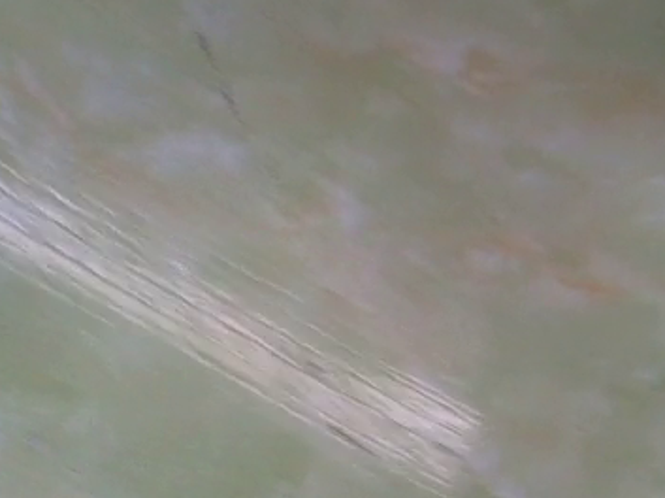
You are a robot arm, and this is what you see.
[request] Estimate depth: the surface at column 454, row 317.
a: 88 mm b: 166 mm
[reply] b
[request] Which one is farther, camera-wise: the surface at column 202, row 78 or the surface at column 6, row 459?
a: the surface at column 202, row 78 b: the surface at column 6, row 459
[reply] b
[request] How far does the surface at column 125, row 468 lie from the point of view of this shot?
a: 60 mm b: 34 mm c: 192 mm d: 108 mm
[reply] c
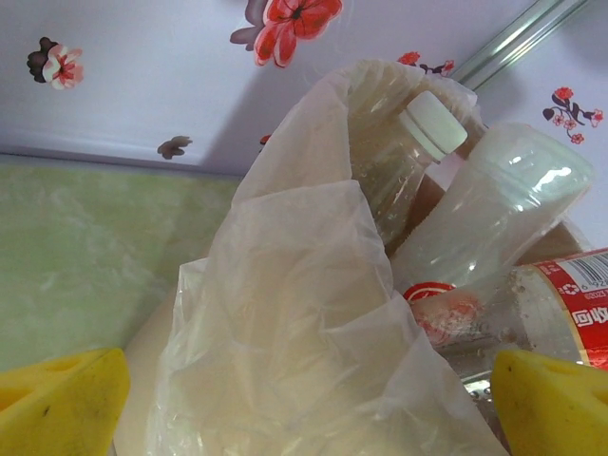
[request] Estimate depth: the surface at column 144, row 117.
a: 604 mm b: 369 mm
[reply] b
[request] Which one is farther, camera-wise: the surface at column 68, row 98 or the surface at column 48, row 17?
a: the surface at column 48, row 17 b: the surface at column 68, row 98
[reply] b
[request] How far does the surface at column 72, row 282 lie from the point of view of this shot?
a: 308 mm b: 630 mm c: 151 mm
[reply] a
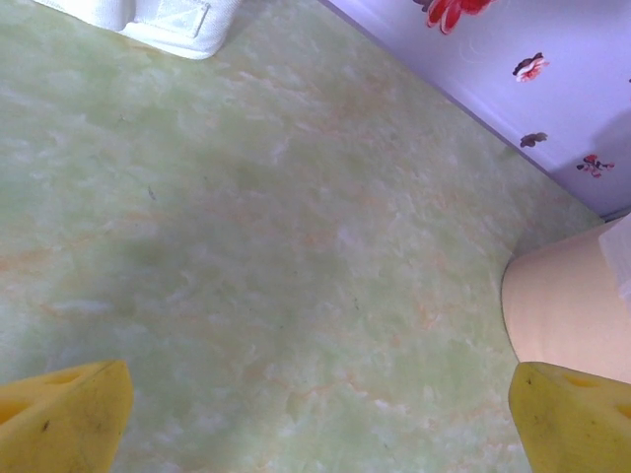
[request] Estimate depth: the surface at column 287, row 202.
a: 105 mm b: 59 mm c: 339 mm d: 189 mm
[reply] c
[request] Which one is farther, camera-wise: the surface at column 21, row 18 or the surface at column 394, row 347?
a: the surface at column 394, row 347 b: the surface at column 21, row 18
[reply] a
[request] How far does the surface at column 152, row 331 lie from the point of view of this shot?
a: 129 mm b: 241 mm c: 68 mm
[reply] b
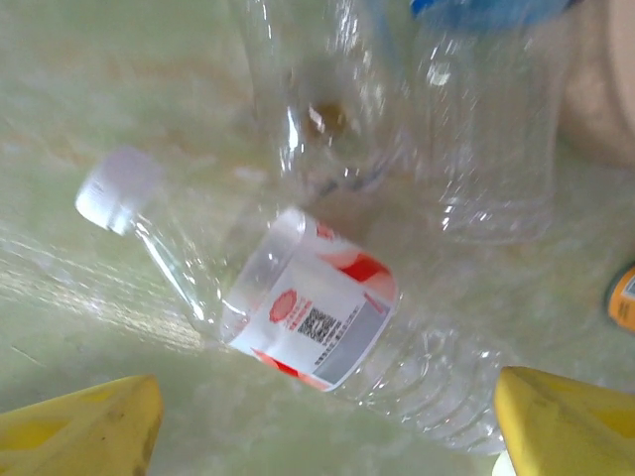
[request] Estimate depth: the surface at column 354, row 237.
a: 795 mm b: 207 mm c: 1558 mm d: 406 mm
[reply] b
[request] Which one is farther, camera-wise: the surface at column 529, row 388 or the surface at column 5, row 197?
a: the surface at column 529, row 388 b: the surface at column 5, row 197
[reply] b
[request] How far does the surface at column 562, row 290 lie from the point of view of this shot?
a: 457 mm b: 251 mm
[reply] b
